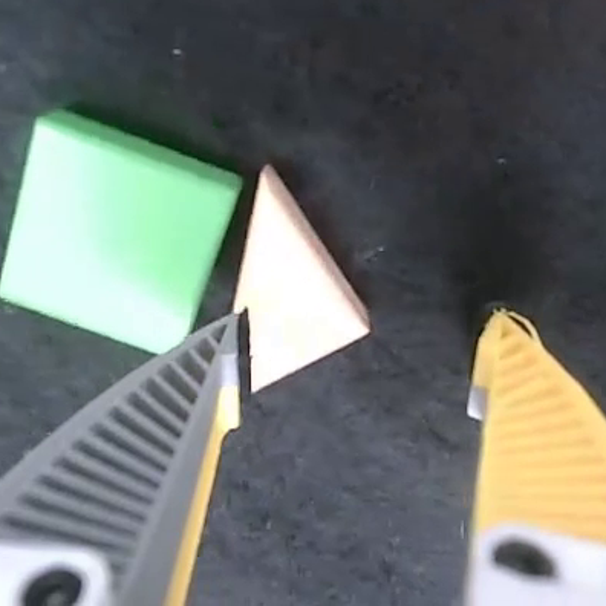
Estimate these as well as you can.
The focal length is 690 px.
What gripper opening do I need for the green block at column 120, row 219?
Approximately 3.4 cm.

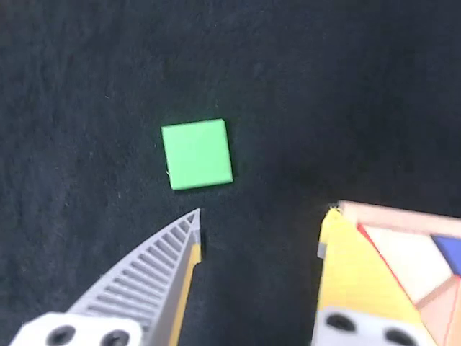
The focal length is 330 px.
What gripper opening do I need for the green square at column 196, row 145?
Approximately 3.4 cm.

